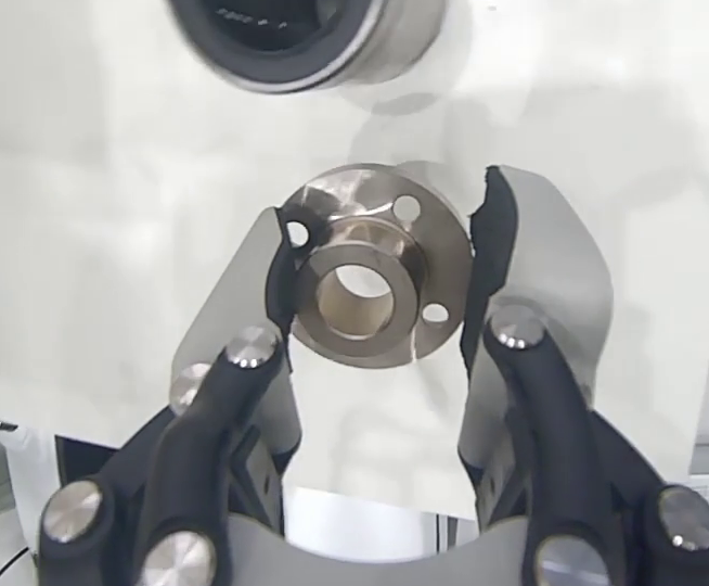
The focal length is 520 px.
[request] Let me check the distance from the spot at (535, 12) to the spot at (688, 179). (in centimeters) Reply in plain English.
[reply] Measured point to point, the spot at (535, 12) and the spot at (688, 179) are 6.9 cm apart.
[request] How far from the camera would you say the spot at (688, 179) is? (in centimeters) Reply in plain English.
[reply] As far as I can tell, the spot at (688, 179) is 14.3 cm from the camera.
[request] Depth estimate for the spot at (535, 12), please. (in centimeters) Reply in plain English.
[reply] Looking through the camera, the spot at (535, 12) is about 13.9 cm away.
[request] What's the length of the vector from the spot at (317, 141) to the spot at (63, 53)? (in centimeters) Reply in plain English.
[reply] Measured point to point, the spot at (317, 141) and the spot at (63, 53) are 11.1 cm apart.
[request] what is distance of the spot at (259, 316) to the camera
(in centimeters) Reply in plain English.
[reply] The range from the camera to the spot at (259, 316) is 9.7 cm.
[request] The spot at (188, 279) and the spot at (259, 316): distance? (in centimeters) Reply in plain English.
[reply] Between the spot at (188, 279) and the spot at (259, 316), the distance is 13.5 cm.
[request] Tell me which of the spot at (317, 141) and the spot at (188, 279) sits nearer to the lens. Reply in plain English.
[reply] From the camera's viewpoint, the closer of the spot at (317, 141) and the spot at (188, 279) is the spot at (317, 141).
